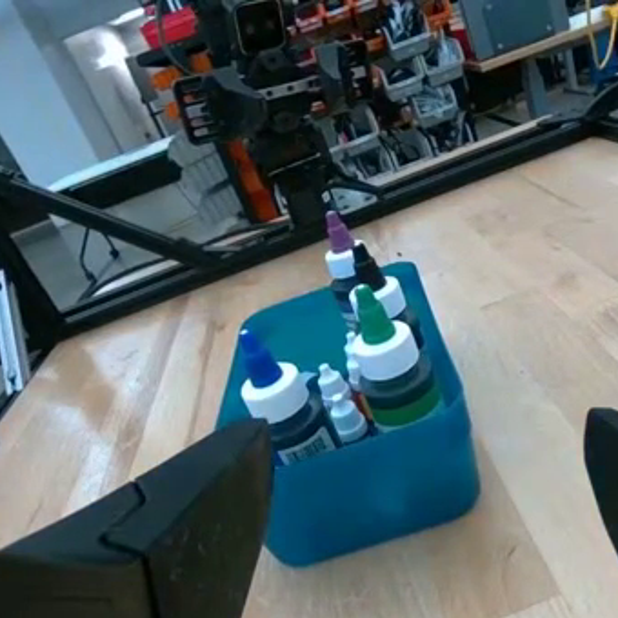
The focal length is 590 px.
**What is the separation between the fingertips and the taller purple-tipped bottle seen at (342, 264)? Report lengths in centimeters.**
Estimated at 23.7 cm.

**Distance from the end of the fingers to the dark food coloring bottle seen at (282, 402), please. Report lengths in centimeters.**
16.1 cm.

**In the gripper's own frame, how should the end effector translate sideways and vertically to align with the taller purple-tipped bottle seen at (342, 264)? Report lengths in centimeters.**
Shift 3.2 cm left and 2.8 cm down.

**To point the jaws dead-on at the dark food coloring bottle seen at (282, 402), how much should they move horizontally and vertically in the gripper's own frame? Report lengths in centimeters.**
Move 5.4 cm left and 6.6 cm down.

